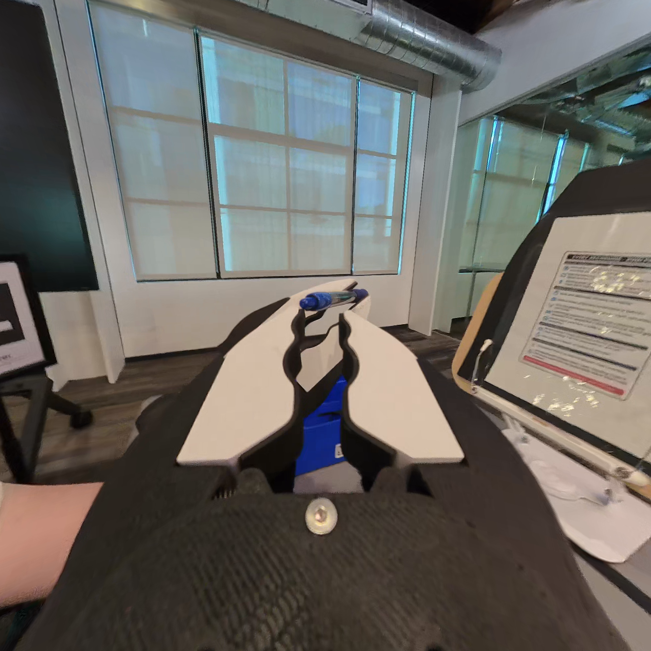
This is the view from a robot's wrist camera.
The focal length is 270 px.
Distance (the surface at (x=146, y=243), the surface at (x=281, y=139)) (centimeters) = 163.2
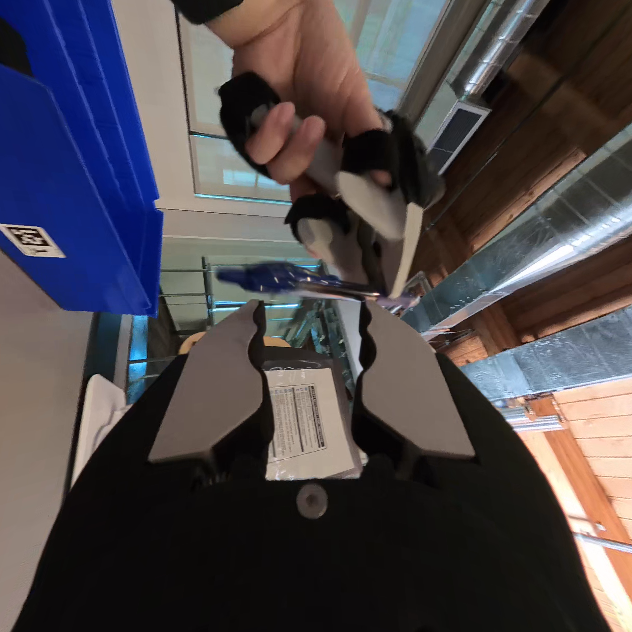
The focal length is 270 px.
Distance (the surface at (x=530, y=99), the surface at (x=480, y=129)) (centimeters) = 45.8
